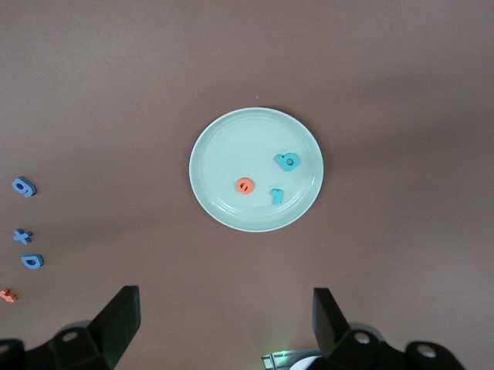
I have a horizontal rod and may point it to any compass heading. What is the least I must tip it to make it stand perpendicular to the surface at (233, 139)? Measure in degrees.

roughly 87°

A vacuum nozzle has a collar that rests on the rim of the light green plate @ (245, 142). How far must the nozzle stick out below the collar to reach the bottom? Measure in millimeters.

roughly 20 mm

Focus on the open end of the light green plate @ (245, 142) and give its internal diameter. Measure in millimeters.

roughly 189 mm

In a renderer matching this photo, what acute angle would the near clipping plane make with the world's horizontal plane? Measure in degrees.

roughly 24°

